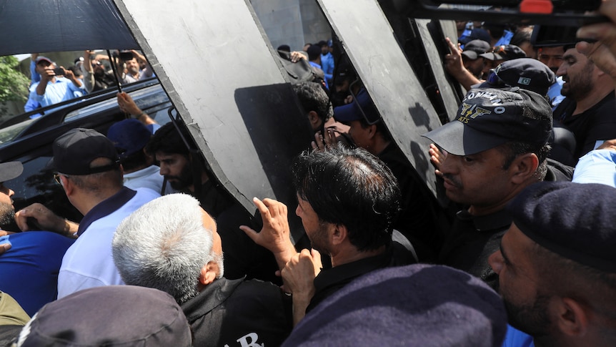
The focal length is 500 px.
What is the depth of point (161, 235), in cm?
105.2
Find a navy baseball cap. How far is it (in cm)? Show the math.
Location: (494, 121)
Edges: (421, 135), (550, 108)
Span in the image = sqrt((550 - 421)^2 + (135 - 108)^2) = 132 px
True span ≈ 30.8 cm
Depth = focal length * true span / span in the image = 500 * 30.8 / 132 = 116.7 cm
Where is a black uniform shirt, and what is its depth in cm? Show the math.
Location: (356, 270)
Edges: (306, 308), (406, 249)
Span in the image = sqrt((406 - 306)^2 + (308 - 249)^2) = 116 px
True span ≈ 25.0 cm
Depth = focal length * true span / span in the image = 500 * 25.0 / 116 = 107.8 cm
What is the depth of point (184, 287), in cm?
105.5
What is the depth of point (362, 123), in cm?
165.6
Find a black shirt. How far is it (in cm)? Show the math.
Location: (484, 235)
Edges: (451, 266), (562, 164)
Span in the image = sqrt((562 - 451)^2 + (266 - 164)^2) = 151 px
True span ≈ 34.3 cm
Depth = focal length * true span / span in the image = 500 * 34.3 / 151 = 113.6 cm
